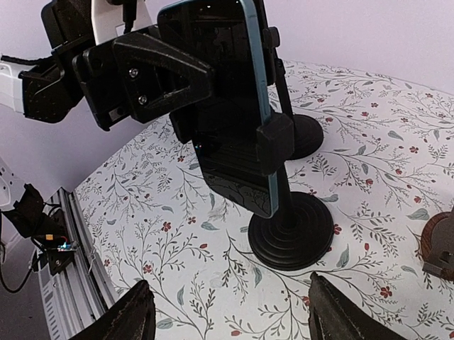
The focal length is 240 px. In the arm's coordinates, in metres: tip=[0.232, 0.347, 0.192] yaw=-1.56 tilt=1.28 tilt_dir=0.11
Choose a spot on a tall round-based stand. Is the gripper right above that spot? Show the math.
Tall round-based stand: pixel (289, 241)
Spot straight below the gripper: (285, 336)
Gap right in the picture: about 0.020 m
Gap up in the picture: about 0.112 m
Picture right, in the arm's axes = (cos(yaw), sin(yaw)) = (cos(-1.56), sin(-1.56)) = (0.011, -1.000)
Picture up, in the arm's axes = (-sin(yaw), cos(yaw)) = (1.000, 0.011)
Move = gap right * picture right + gap up * picture up = 0.020 * (0.011, -1.000) + 0.112 * (1.000, 0.011) = (0.112, -0.019) m
Target = tip + move = (0.232, 0.347) + (0.112, -0.019) = (0.344, 0.328) m
Length of the move = sqrt(0.112^2 + (-0.019)^2) = 0.114 m
Lined up (within 0.02 m)? 0.114 >= 0.02, so no
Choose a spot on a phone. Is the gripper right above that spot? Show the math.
Phone: pixel (216, 31)
Spot straight below the gripper: (285, 336)
Gap right in the picture: about 0.021 m (measured in the arm's xy plane; from this camera angle, the point appears left of the landing spot)
Gap up in the picture: about 0.086 m
Picture right, in the arm's axes = (cos(yaw), sin(yaw)) = (cos(-1.56), sin(-1.56)) = (0.011, -1.000)
Picture up, in the arm's axes = (-sin(yaw), cos(yaw)) = (1.000, 0.011)
Move = gap right * picture right + gap up * picture up = 0.021 * (0.011, -1.000) + 0.086 * (1.000, 0.011) = (0.086, -0.020) m
Target = tip + move = (0.232, 0.347) + (0.086, -0.020) = (0.318, 0.327) m
Length of the move = sqrt(0.086^2 + (-0.020)^2) = 0.088 m
Lined up (within 0.02 m)? 0.088 >= 0.02, so no
